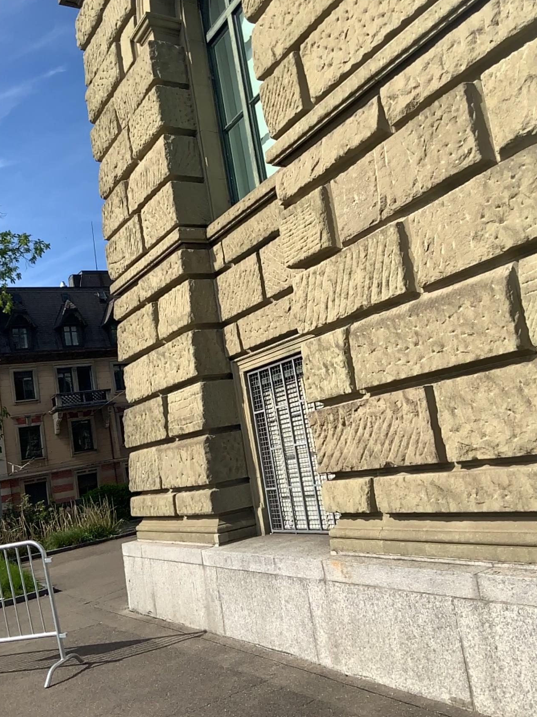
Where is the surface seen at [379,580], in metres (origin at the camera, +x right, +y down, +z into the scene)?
(0.66, 1.33, 4.08)

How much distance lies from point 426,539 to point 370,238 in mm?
1853

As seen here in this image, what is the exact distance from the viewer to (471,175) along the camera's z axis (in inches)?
141

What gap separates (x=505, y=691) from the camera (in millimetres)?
3370

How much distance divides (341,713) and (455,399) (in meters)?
1.88

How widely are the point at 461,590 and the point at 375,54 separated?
313 cm

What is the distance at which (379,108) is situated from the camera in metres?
4.10

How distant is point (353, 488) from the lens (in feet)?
14.6

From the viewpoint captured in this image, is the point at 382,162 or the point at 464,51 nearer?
the point at 464,51

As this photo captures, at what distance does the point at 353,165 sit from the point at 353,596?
8.97 feet

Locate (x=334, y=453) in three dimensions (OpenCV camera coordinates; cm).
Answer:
(45, 64, 458)

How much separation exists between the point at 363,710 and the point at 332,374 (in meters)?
2.02

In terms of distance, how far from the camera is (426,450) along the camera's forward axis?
3.91m

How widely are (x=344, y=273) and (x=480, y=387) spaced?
131 centimetres

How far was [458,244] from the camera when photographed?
12.0 feet

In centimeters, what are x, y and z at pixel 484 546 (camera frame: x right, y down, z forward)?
(114, 99, 360)

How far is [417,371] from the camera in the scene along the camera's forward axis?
393 centimetres

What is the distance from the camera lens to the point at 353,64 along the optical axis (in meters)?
4.26

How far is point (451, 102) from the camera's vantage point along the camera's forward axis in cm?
363
